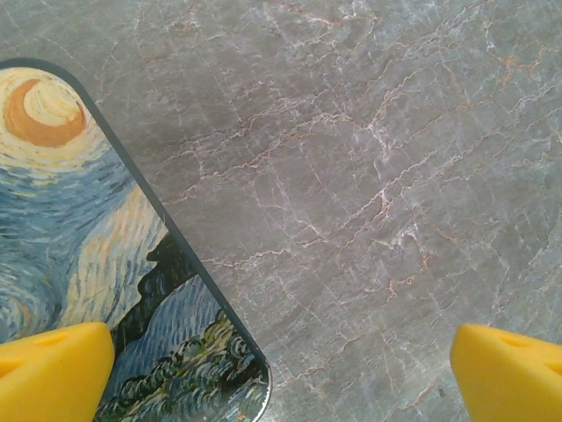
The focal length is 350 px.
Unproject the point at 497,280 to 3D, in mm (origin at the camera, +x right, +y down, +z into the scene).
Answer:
(160, 49, 248)

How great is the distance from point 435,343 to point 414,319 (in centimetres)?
2.3

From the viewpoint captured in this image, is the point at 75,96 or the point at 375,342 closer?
the point at 75,96

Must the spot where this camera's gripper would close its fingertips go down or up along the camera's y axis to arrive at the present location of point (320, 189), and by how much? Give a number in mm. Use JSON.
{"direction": "up", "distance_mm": 48}

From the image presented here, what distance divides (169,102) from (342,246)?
127mm

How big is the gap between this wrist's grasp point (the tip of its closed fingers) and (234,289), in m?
0.093

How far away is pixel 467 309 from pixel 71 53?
0.926 feet

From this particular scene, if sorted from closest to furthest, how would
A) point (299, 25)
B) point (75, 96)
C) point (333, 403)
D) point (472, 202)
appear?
point (75, 96)
point (333, 403)
point (299, 25)
point (472, 202)

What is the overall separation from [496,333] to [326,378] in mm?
131

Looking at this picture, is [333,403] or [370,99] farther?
[370,99]

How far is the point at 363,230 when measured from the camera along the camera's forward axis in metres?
0.214

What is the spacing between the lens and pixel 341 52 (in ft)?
0.738

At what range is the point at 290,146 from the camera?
204mm

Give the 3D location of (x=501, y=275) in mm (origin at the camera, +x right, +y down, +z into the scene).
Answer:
(164, 47, 250)

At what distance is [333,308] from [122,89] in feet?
0.543

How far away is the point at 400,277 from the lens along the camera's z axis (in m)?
0.220

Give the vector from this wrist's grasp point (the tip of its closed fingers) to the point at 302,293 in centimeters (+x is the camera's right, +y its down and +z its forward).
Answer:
(1.3, 1.1, 10.2)

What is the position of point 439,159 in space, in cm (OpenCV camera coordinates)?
(11.5, -3.7, 24.3)

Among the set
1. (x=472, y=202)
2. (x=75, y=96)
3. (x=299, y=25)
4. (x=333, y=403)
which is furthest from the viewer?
(x=472, y=202)

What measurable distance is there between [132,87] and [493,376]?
0.189 m

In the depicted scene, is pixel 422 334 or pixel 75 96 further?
pixel 422 334

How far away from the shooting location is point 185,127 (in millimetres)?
185

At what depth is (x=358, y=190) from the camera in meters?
0.217

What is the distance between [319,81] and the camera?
216 millimetres

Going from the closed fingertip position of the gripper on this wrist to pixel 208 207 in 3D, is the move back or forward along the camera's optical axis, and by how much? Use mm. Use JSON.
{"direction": "forward", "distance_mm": 90}

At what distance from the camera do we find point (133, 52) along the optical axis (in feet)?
0.591

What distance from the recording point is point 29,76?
0.160 meters
